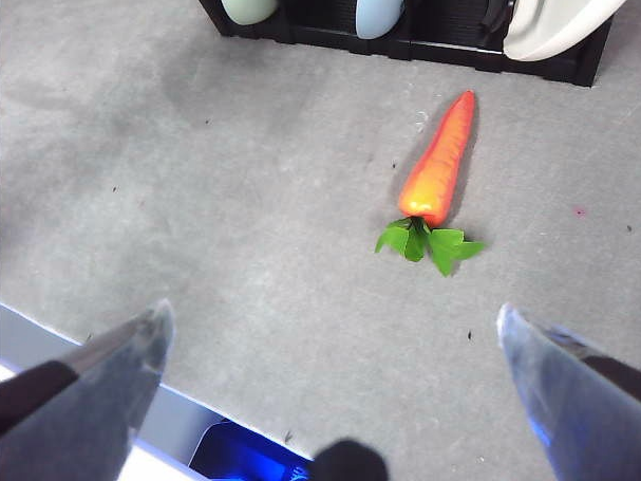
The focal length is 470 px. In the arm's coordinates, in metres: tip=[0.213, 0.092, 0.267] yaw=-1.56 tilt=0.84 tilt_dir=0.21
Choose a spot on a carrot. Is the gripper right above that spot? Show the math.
Carrot: at (441, 163)
Going straight down, the gripper lands at: (408, 406)
Gap right in the picture ≈ 0.041 m
Gap up in the picture ≈ 0.187 m
Picture right, in the arm's axes = (cos(yaw), sin(yaw)) = (cos(-1.56), sin(-1.56)) = (0.011, -1.000)
Picture up, in the arm's axes = (-sin(yaw), cos(yaw)) = (1.000, 0.011)
Move = gap right × picture right + gap up × picture up = 0.041 × (0.011, -1.000) + 0.187 × (1.000, 0.011) = (0.187, -0.039) m
New position = tip + move = (0.213, 0.092) + (0.187, -0.039) = (0.400, 0.053) m
Distance to move = √(0.187² + (-0.039)²) = 0.191 m
Lined up (within 0.02 m)? 0.191 ≥ 0.02, so no
